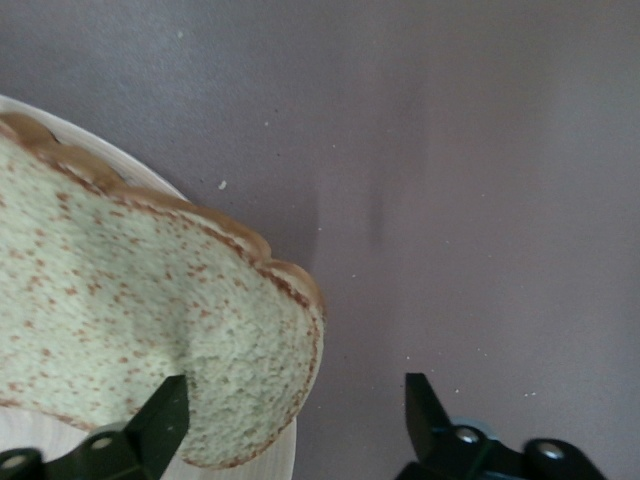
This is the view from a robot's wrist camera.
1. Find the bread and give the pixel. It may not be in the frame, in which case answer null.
(131, 320)
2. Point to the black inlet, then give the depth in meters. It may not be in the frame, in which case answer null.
null
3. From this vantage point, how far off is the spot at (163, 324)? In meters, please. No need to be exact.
0.14 m from the camera.
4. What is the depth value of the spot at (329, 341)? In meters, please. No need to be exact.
0.22 m, roughly.
